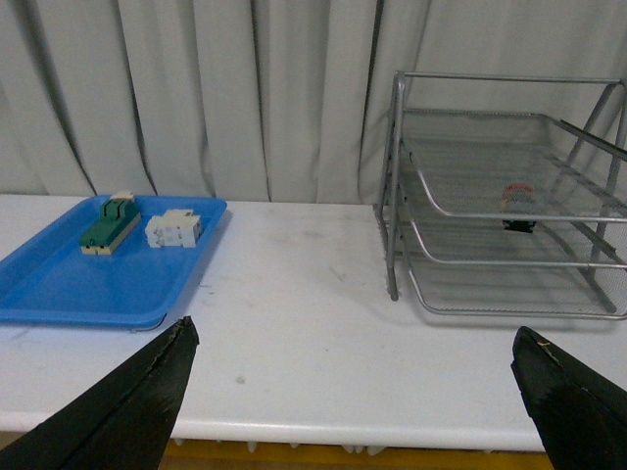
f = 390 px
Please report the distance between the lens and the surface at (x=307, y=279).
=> Somewhere near 55.1 cm.
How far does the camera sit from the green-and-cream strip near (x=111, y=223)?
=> It's roughly 62.8 cm from the lens.
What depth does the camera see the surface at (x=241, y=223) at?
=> 69.3 cm from the camera.
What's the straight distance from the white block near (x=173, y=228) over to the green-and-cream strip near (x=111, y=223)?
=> About 11.4 cm, straight-line.
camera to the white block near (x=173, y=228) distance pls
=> The white block near (x=173, y=228) sits about 60.3 cm away.
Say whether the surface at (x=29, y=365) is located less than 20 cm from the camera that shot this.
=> no
